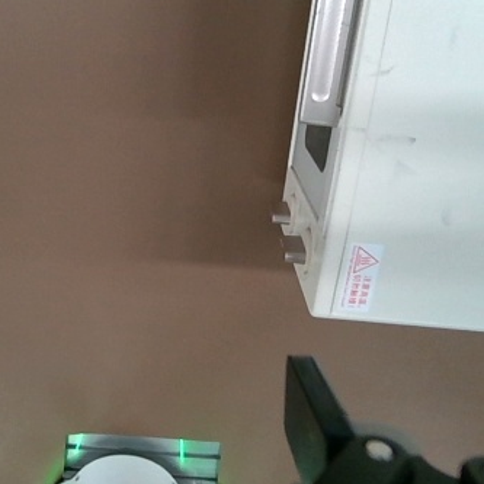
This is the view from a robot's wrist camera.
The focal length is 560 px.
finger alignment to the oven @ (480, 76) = 0.205 m to the right, then 0.083 m up.
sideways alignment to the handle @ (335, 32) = 0.117 m to the right.
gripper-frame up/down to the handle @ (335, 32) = 0.110 m up.
